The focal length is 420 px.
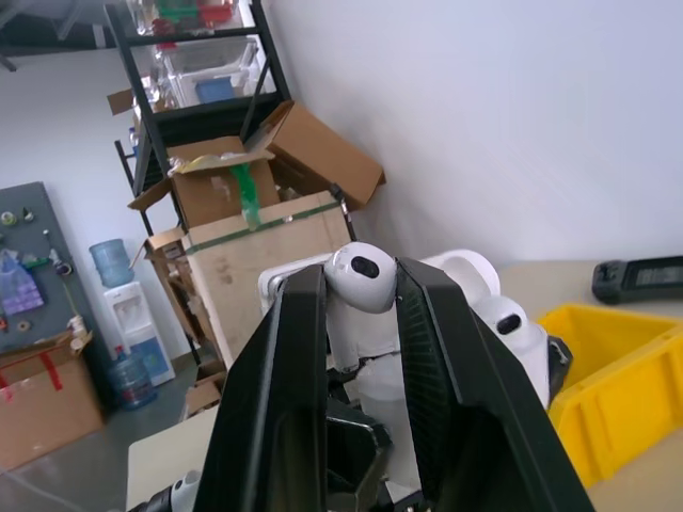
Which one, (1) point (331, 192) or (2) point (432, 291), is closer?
(2) point (432, 291)

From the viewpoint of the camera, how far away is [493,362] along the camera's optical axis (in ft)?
0.21

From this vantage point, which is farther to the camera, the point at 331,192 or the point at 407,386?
the point at 331,192

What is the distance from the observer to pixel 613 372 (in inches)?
11.43

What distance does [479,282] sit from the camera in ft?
0.39

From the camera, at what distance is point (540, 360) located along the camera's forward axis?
106 mm

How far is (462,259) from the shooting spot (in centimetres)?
12.1

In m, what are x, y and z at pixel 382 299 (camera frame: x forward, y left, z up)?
(0.095, -0.011, -0.010)

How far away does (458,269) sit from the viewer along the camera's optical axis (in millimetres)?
121

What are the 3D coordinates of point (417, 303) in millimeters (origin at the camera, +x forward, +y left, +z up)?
(77, -15, -9)

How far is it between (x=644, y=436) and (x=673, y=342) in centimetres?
7.6

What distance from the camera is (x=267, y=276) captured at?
16.3cm

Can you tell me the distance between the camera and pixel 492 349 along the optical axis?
0.215ft

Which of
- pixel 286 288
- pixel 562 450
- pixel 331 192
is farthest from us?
pixel 331 192

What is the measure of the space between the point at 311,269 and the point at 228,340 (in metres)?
1.04

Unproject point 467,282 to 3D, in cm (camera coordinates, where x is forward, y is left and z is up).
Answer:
(12.0, -3.8, -0.8)

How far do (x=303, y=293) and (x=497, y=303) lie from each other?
6.0 centimetres

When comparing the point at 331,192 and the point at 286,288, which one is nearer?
the point at 286,288

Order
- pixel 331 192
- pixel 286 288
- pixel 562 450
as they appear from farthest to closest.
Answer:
1. pixel 331 192
2. pixel 286 288
3. pixel 562 450

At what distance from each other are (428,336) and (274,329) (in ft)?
0.08

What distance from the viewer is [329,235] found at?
3.939 ft
